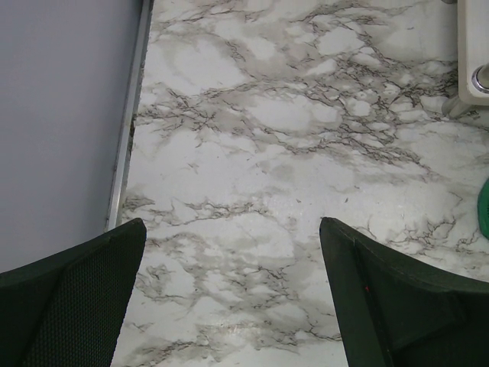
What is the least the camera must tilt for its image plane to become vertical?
76°
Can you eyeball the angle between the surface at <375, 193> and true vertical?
90°
